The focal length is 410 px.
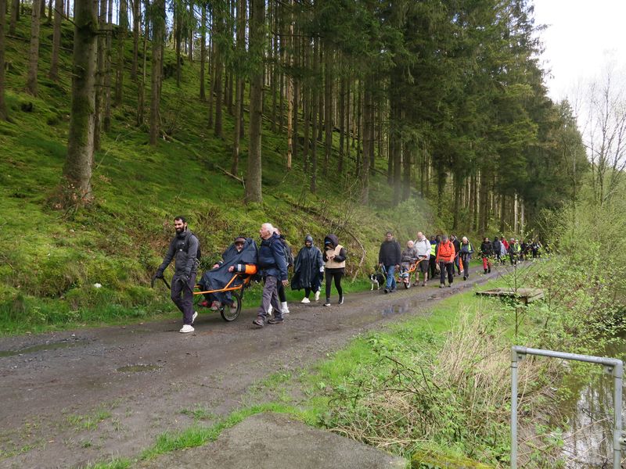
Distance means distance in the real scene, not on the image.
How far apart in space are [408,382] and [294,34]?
14.1 m

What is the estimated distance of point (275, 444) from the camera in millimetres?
3469

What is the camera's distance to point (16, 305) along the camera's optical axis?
7.64 metres

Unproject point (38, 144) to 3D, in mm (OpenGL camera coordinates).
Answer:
(-9805, 3231, -14641)

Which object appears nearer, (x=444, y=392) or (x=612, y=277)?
(x=444, y=392)

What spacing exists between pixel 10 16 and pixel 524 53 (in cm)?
3586

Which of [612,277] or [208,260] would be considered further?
[208,260]

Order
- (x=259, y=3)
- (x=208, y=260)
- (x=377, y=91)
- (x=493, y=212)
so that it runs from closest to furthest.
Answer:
(x=208, y=260) → (x=259, y=3) → (x=377, y=91) → (x=493, y=212)

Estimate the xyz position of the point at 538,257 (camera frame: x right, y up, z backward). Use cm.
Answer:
(522, -53, -948)

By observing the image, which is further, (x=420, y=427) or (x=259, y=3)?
(x=259, y=3)

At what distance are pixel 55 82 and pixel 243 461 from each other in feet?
80.5

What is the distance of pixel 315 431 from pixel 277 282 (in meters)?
5.78

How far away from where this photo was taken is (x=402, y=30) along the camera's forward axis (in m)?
20.0

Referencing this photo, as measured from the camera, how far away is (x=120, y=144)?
17.9m

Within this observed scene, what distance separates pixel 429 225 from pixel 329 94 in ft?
35.2

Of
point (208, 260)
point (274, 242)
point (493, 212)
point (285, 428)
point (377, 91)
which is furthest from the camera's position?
point (493, 212)

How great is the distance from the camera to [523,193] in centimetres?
3794

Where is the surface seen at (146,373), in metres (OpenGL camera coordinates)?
(-2.20, -1.84, -5.43)

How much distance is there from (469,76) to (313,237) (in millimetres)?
13264

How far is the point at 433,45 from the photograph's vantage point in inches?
808

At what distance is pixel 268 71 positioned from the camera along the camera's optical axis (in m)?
17.6

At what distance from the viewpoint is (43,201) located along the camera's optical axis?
35.6 feet

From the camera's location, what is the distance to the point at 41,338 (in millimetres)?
6789
